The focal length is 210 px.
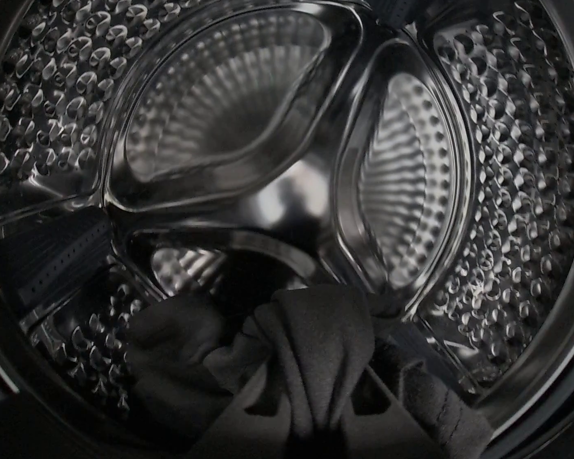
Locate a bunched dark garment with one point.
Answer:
(319, 344)

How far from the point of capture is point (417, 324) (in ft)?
0.877

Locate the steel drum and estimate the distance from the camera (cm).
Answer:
(244, 92), 21.0 cm

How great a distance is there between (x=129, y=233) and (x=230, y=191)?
0.538 ft

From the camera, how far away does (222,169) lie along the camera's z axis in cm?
21.6

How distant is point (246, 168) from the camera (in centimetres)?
21.0

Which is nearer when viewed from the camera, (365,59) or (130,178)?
(365,59)

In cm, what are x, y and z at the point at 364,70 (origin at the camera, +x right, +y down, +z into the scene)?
(8.5, -18.2, 19.5)

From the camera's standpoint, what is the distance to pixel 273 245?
0.745 ft

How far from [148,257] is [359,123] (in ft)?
1.028

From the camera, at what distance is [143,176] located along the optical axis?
23.8 centimetres

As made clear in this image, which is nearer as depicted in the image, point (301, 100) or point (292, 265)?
point (301, 100)

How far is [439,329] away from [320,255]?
8.10 inches

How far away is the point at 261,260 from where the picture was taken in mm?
249

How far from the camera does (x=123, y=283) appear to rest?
24.3cm

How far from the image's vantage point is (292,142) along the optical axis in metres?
0.200

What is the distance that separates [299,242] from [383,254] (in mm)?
126

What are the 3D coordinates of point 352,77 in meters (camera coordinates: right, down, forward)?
(0.069, -0.168, 0.195)

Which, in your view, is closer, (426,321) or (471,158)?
(471,158)
